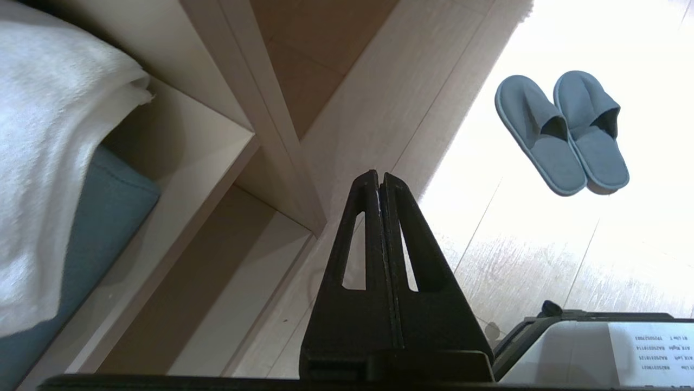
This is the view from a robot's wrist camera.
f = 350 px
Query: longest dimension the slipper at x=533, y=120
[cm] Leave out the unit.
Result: 27.1
